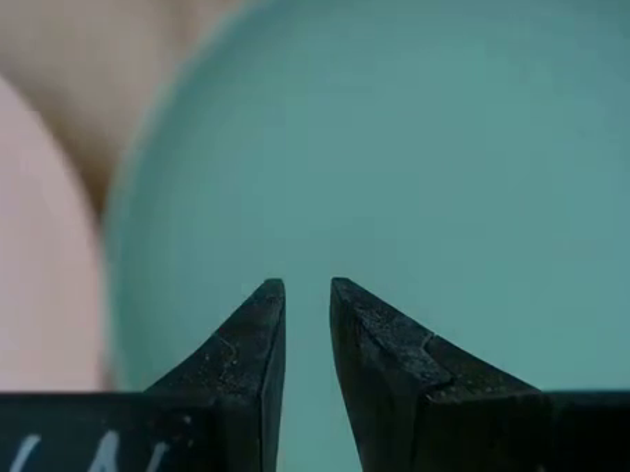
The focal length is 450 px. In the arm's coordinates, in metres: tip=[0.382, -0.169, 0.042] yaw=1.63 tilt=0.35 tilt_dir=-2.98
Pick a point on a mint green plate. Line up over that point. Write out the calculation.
Mint green plate: at (425, 136)
Spot straight below the gripper: (302, 283)
Error right in the image ~ 0.041 m
Error up in the image ~ 0.050 m
Image right, in the arm's axes = (cos(yaw), sin(yaw)) = (cos(1.63), sin(1.63)) = (-0.059, 0.998)
Image up, in the arm's axes = (-sin(yaw), cos(yaw)) = (-0.998, -0.059)
Move = error right * image right + error up * image up = 0.041 * (-0.059, 0.998) + 0.050 * (-0.998, -0.059) = (-0.052, 0.038) m
New position = tip + move = (0.382, -0.169) + (-0.052, 0.038) = (0.330, -0.131) m
Length of the move = sqrt((-0.052)**2 + 0.038**2) = 0.064 m
Lined up to begin with (within 0.02 m)? 0.064 >= 0.02, so no
